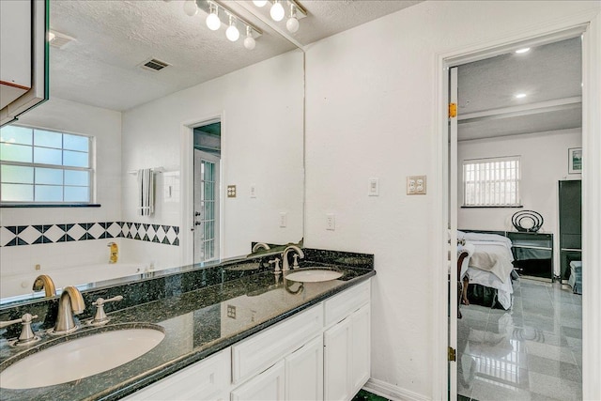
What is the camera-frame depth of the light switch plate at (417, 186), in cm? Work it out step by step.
Edges: (406, 185), (426, 185)
Physical span parallel to the image plane ≈ 12.7 cm
Span in the image = 426 - 406 = 20 px
Focal length ≈ 310 px
Depth = focal length × physical span / span in the image = 310 × 12.7 / 20 = 196.8 cm
